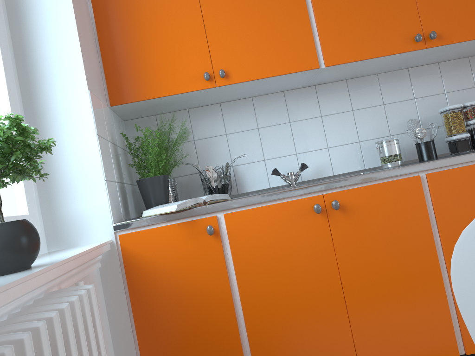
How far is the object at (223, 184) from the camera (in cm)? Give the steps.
Edges: (223, 173), (223, 193)
Real size ~ 10.9 cm
Apparent size = 193 - 173 = 20 px
Focal length ~ 410 px
Depth = focal length * real size / apparent size = 410 * 10.9 / 20 = 223.4 cm
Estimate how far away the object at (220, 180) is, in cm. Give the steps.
Edges: (219, 171), (220, 193)
Real size ~ 12.4 cm
Apparent size = sqrt((220 - 219)**2 + (193 - 171)**2) = 22 px
Depth = focal length * real size / apparent size = 410 * 12.4 / 22 = 231.1 cm
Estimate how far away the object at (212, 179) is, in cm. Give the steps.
Edges: (206, 166), (218, 193)
Real size ~ 16.2 cm
Apparent size = sqrt((218 - 206)**2 + (193 - 166)**2) = 30 px
Depth = focal length * real size / apparent size = 410 * 16.2 / 30 = 221.4 cm
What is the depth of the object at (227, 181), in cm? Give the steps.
Edges: (226, 165), (227, 194)
Real size ~ 15.2 cm
Apparent size = sqrt((227 - 226)**2 + (194 - 165)**2) = 29 px
Depth = focal length * real size / apparent size = 410 * 15.2 / 29 = 214.9 cm
